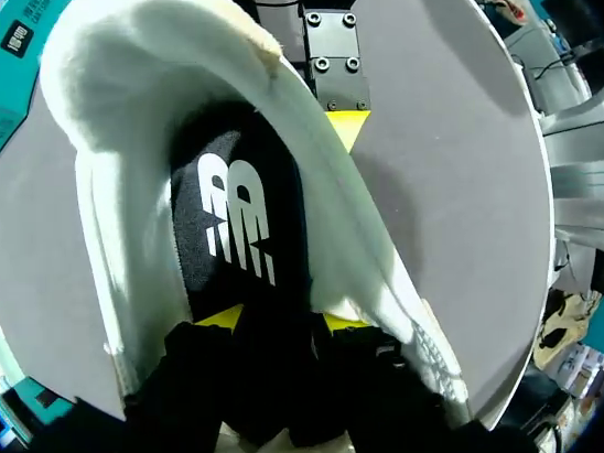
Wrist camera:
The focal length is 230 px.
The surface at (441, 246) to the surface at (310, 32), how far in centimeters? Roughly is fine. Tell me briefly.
Close to 16 cm.
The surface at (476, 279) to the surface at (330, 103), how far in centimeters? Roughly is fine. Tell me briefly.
Close to 19 cm.
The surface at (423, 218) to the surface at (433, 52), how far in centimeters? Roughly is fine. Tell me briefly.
Close to 15 cm.
